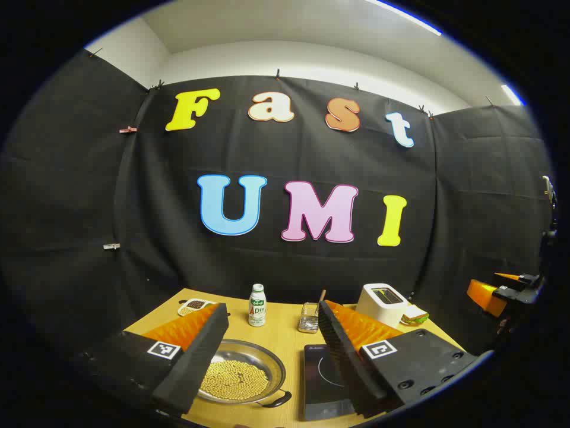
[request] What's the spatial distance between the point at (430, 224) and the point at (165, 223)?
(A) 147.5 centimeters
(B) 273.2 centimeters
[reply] (A)
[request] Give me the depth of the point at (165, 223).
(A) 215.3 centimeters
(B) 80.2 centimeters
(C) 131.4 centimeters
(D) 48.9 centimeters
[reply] (B)
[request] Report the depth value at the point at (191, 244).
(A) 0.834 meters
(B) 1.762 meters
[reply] (A)
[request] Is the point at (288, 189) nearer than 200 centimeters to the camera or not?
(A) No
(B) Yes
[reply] (B)
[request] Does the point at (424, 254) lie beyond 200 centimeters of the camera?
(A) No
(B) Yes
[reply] (A)
